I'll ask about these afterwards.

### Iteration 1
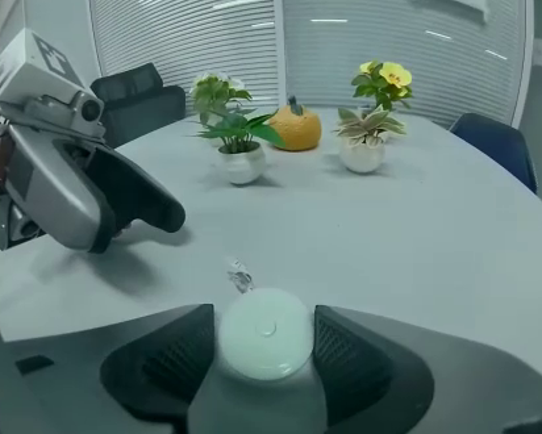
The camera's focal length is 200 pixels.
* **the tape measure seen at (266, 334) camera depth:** 94 mm.
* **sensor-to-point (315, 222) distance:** 181 mm.
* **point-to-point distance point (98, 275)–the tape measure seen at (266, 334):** 154 mm.

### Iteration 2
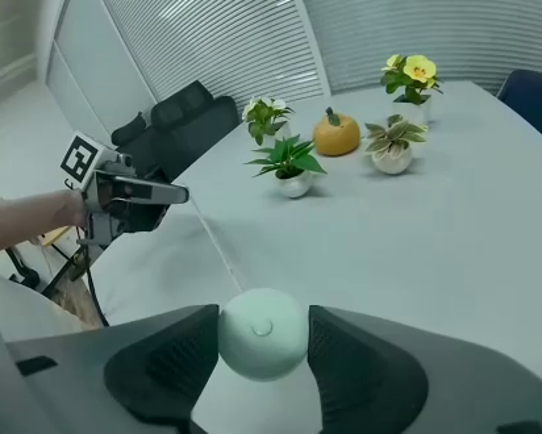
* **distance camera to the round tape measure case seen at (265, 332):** 94 mm.
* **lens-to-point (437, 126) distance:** 333 mm.
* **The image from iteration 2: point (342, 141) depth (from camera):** 356 mm.
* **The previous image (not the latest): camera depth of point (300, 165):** 286 mm.
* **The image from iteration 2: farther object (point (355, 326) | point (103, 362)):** Point (355, 326).
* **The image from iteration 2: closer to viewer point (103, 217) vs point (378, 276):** Point (378, 276).
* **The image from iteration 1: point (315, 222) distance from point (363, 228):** 44 mm.
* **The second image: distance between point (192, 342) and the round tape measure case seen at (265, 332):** 36 mm.
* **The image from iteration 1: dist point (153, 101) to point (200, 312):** 968 mm.
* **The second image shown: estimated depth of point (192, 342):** 75 mm.
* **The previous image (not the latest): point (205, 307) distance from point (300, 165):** 239 mm.
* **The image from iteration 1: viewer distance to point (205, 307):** 96 mm.
